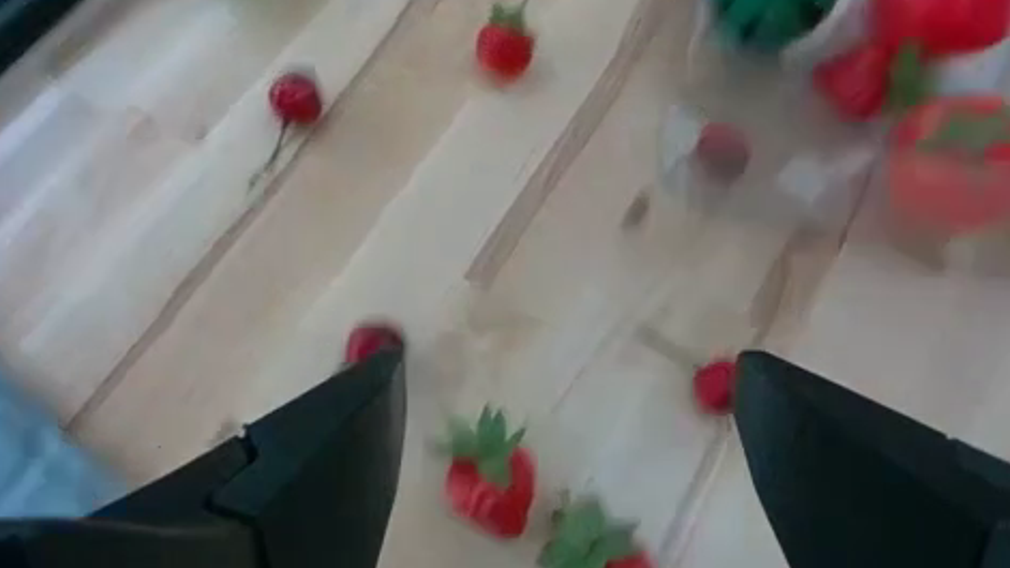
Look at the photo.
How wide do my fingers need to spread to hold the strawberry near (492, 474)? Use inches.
1.2
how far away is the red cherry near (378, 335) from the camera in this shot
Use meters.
0.262
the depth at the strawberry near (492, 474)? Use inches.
9.1
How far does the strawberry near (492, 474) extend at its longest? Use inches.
1.7
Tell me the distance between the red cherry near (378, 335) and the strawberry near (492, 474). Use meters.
0.069
